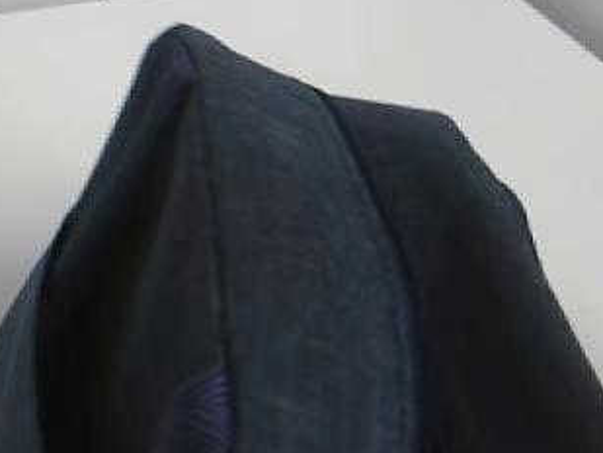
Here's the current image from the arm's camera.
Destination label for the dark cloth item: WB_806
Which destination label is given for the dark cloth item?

WB_806

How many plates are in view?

None are in view.

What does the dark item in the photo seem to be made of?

It seems to be made of woven fabric.

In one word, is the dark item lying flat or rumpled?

Rumpled

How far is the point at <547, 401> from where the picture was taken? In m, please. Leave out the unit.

0.239

